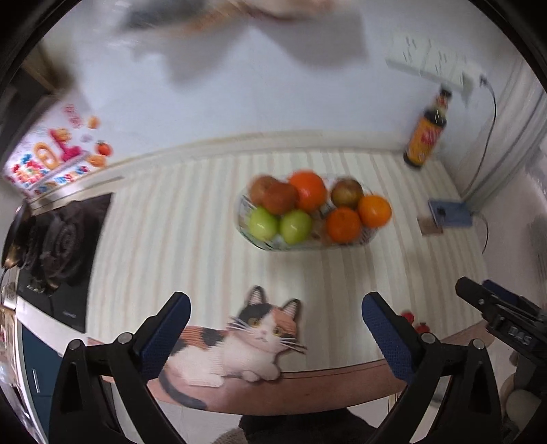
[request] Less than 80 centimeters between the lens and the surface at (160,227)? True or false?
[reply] True
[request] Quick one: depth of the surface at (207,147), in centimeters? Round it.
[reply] 46 centimeters
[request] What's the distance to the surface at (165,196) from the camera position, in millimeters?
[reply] 447 millimeters
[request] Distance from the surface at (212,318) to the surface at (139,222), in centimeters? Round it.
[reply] 29 centimeters
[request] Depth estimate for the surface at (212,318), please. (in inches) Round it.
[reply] 13 inches
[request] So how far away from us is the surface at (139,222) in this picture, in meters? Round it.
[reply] 0.42 meters
